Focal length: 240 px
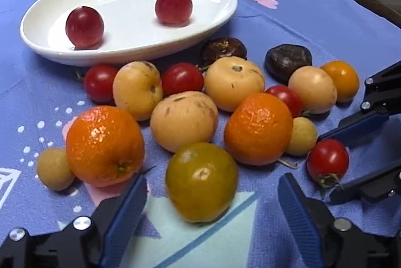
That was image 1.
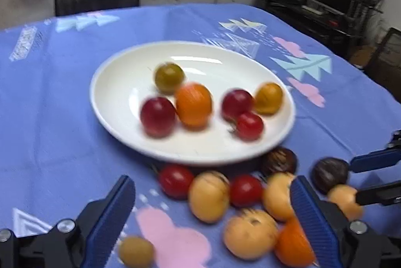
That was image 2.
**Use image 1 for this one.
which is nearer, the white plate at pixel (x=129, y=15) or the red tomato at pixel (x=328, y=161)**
the red tomato

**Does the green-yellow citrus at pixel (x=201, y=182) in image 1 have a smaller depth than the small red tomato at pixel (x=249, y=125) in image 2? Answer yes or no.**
yes

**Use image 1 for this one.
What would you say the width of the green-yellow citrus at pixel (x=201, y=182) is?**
1.4in

